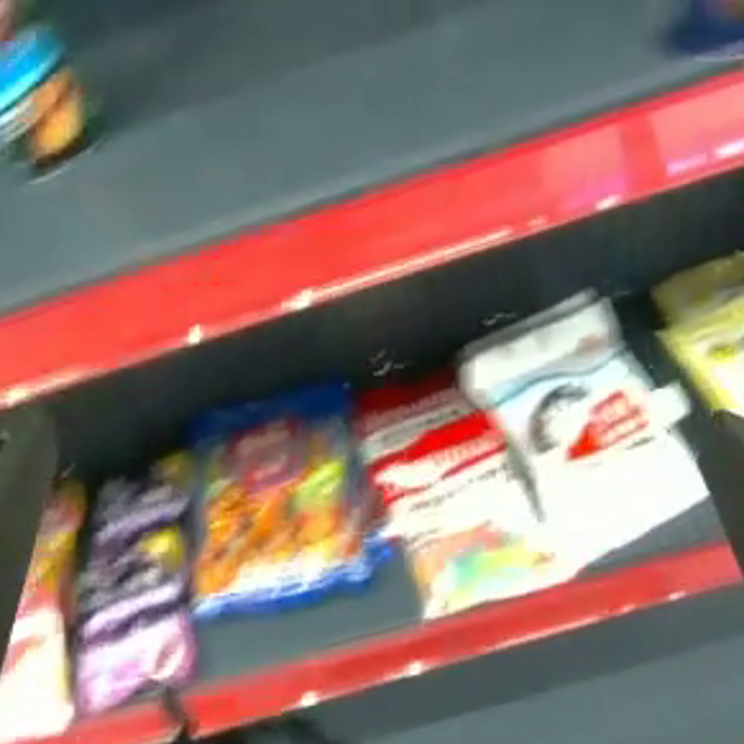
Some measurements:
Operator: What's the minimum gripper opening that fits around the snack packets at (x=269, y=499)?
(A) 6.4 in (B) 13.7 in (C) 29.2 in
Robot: (A)
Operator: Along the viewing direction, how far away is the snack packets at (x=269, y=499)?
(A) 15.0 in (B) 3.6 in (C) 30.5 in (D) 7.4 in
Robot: (C)
